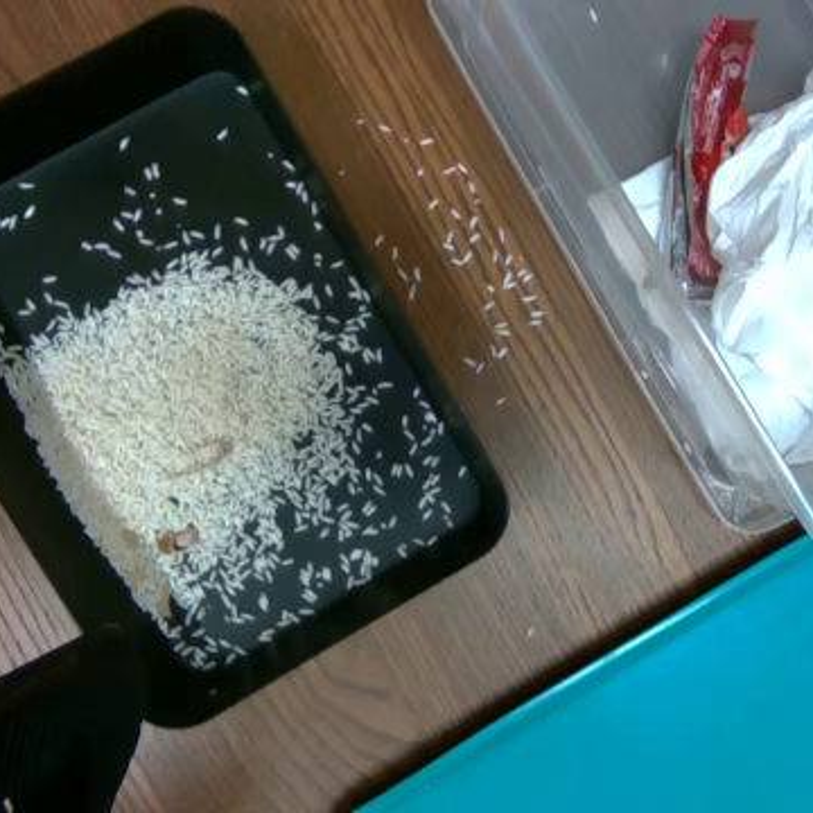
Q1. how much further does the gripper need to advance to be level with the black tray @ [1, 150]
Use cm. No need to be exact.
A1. 28

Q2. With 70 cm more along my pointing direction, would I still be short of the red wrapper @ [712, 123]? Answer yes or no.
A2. No.

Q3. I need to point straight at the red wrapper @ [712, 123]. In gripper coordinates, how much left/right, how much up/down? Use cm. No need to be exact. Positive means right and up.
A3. [+10, +4]

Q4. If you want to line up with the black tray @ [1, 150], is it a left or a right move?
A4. left

